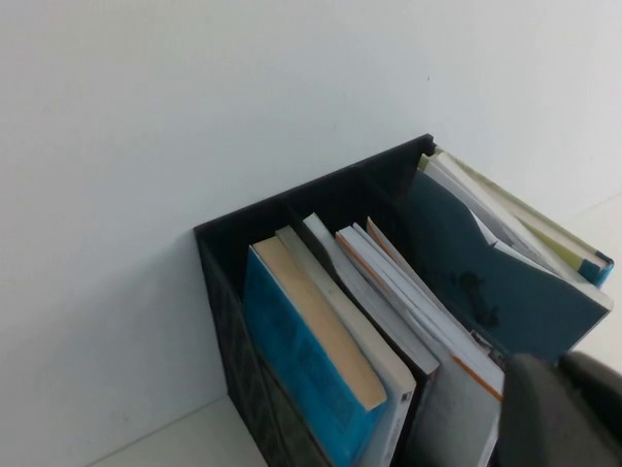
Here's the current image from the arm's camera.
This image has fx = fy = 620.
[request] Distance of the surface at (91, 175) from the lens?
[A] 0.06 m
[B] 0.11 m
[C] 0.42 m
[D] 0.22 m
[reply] C
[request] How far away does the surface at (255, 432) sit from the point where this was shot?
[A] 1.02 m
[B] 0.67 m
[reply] B
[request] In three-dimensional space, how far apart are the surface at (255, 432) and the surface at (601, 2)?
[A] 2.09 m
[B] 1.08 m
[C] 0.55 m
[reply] C
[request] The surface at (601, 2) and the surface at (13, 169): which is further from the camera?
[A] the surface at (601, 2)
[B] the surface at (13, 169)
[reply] A
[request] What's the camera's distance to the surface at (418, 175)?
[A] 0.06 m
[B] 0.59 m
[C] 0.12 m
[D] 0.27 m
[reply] B
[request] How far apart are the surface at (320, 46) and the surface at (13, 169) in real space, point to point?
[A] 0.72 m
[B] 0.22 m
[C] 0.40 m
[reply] B
